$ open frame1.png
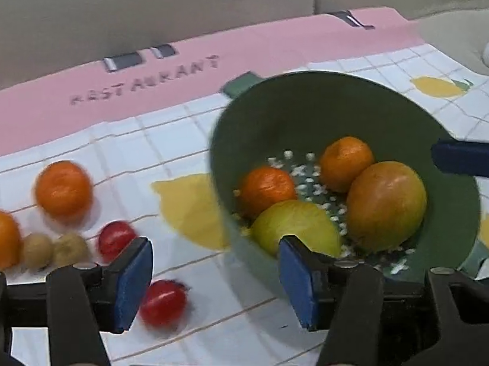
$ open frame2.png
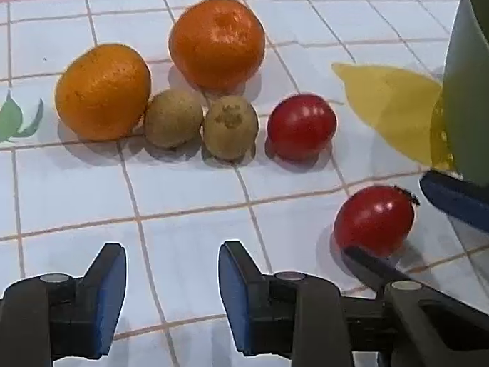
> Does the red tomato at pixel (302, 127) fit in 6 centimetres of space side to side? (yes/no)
yes
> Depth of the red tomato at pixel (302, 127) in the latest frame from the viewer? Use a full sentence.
The picture puts the red tomato at pixel (302, 127) in the latest frame at a depth of 23.6 centimetres.
